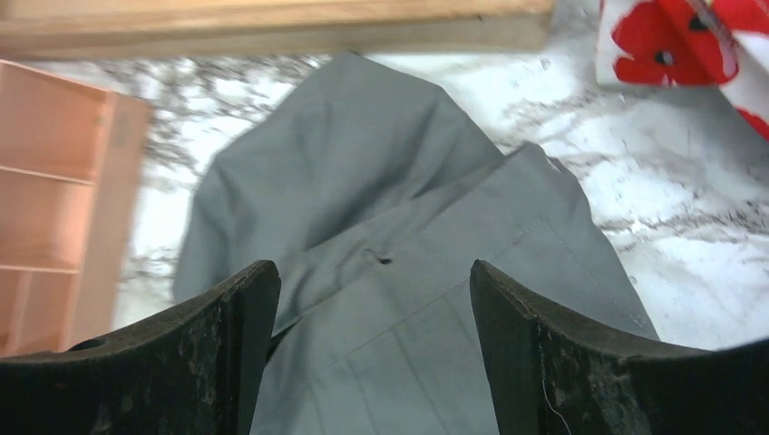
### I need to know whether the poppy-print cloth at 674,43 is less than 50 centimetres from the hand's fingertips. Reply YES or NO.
YES

